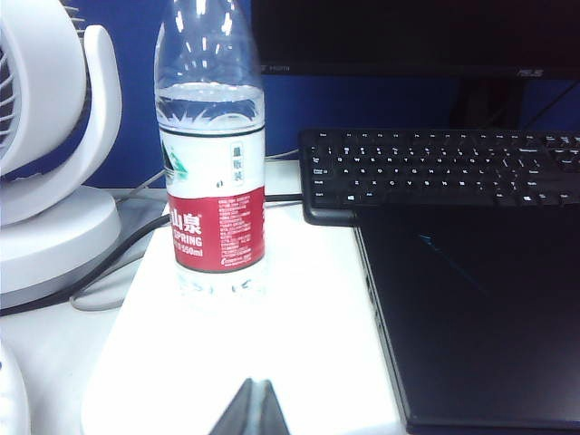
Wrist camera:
Looking at the image, how far left or right of the fingertips is the lid at pixel 480,309? Report lengths in cm. Right by 12.2 cm.
Looking at the image, how far left or right of the fingertips is the white fan at pixel 53,86? Report lengths in cm. Left by 19.2 cm.
How much higher or lower than the tool line is the white fan at pixel 53,86, as seen by the wrist camera? Report lengths in cm. Up by 1.1 cm.
gripper pushed 10 cm where it points... still short of the white fan at pixel 53,86? Yes.
distance camera the lid at pixel 480,309
Report lengths in cm. 25.7 cm.
